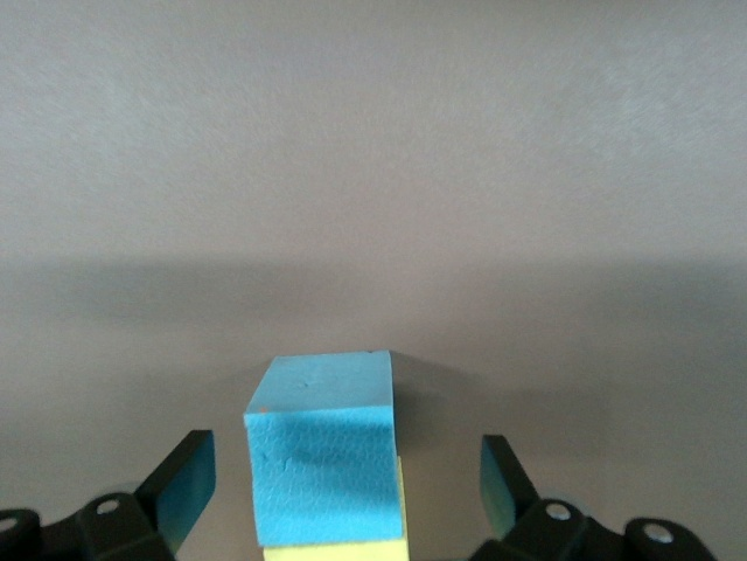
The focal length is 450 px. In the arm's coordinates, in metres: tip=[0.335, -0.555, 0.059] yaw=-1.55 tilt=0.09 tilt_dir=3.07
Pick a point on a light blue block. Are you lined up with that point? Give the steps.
Light blue block: pixel (326, 456)
Going straight down, the gripper lands at: (350, 442)
Gap right in the picture ≈ -0.010 m
Gap up in the picture ≈ -0.006 m
Picture right, in the arm's axes = (cos(yaw), sin(yaw)) = (cos(-1.55), sin(-1.55)) = (0.021, -1.000)
Picture up, in the arm's axes = (-sin(yaw), cos(yaw)) = (1.000, 0.021)
Move = gap right · picture right + gap up · picture up = -0.010 · (0.021, -1.000) + (-0.006) · (1.000, 0.021) = (-0.006, 0.010) m
Goal = tip + move = (0.335, -0.555) + (-0.006, 0.010) = (0.329, -0.545) m
Length of the move = √((-0.006)² + 0.010²) = 0.012 m
Lined up (within 0.02 m)? 0.012 < 0.02, so yes
